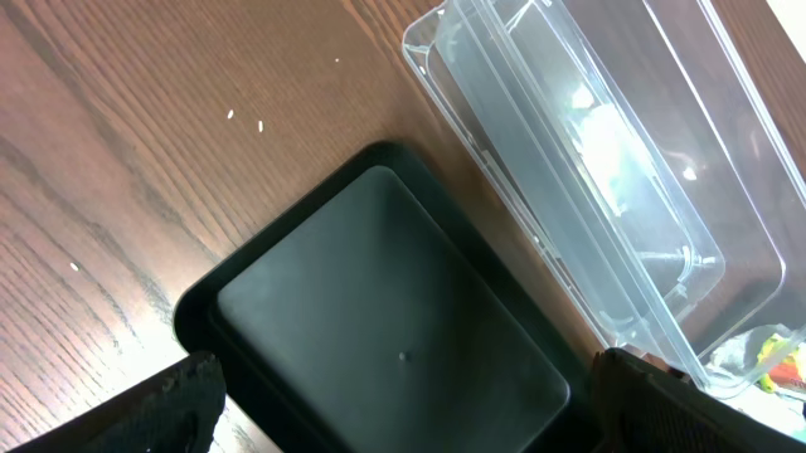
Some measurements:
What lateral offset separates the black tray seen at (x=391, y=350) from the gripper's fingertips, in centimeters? left: 1.1cm
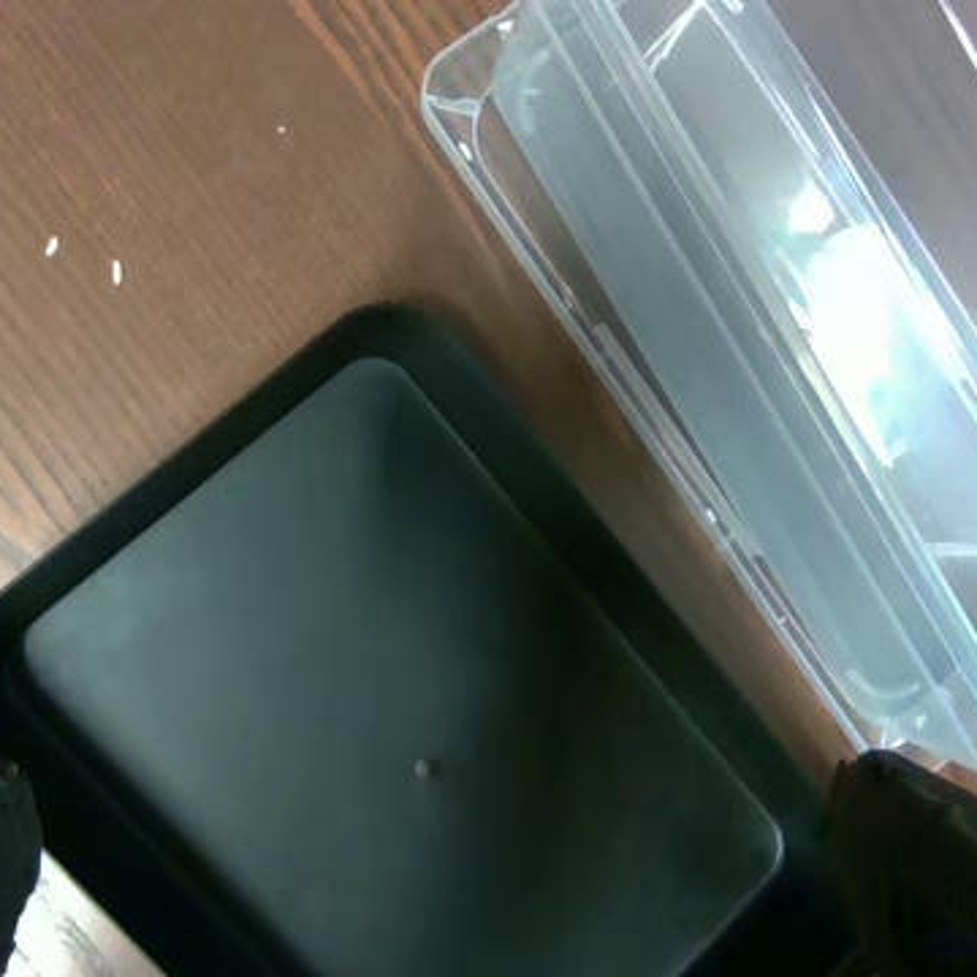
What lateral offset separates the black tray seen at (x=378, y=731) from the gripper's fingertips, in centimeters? left: 1.7cm
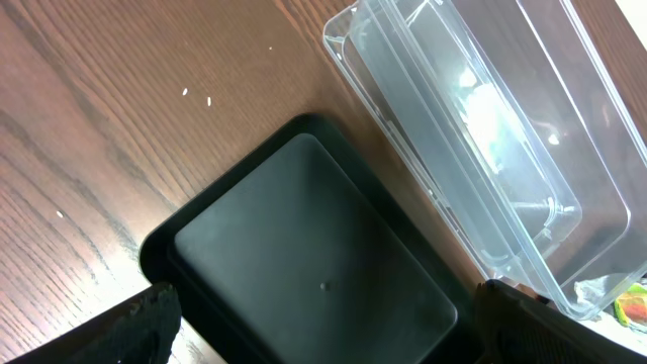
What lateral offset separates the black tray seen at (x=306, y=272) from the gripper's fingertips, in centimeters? left: 1.7cm
